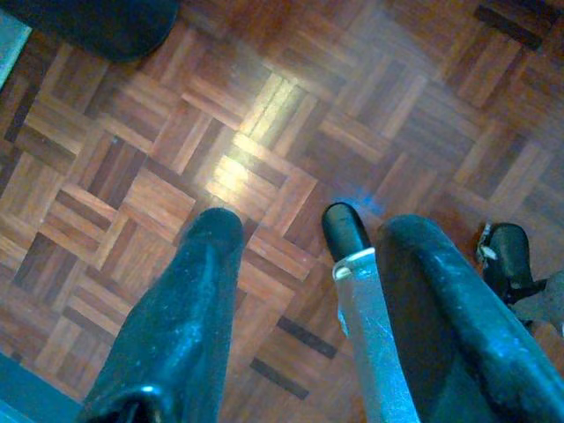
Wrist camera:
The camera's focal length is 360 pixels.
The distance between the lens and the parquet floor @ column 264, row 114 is 0.671m.
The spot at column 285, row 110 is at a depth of 0.667m.
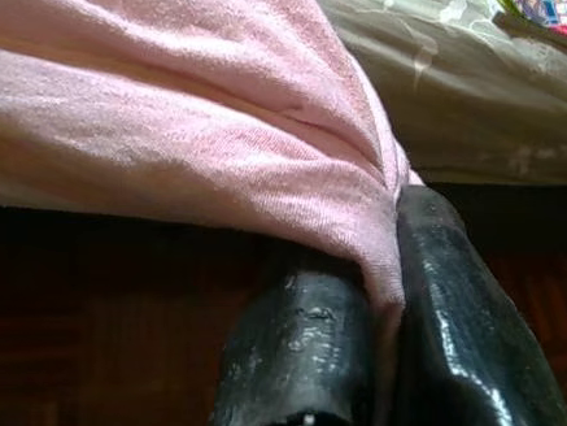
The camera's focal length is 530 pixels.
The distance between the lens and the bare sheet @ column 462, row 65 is 0.555m.
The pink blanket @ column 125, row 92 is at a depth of 0.071m.
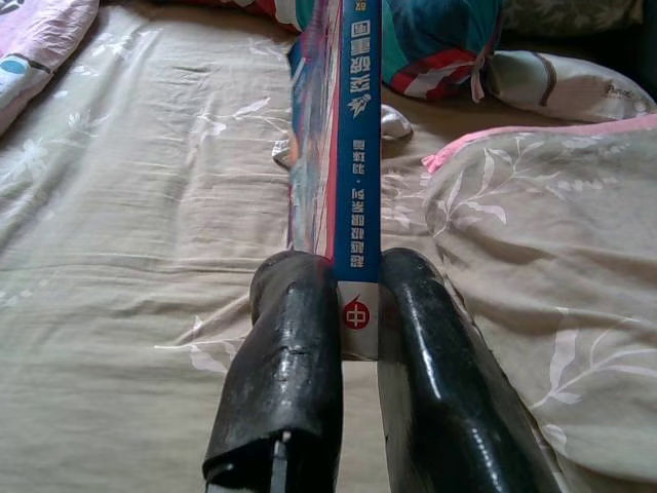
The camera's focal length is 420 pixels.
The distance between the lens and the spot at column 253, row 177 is 0.550m.
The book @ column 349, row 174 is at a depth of 0.095m.
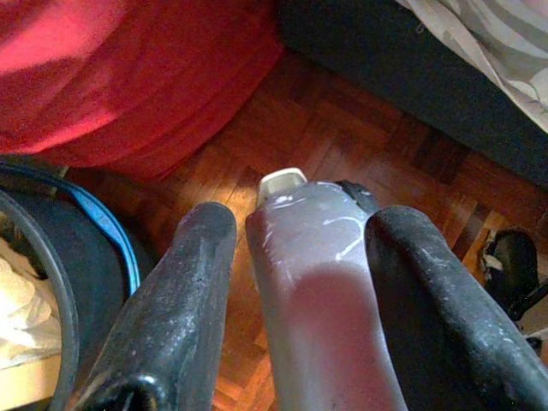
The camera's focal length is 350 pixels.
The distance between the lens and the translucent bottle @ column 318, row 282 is 0.120m.
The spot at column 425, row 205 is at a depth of 0.560m.
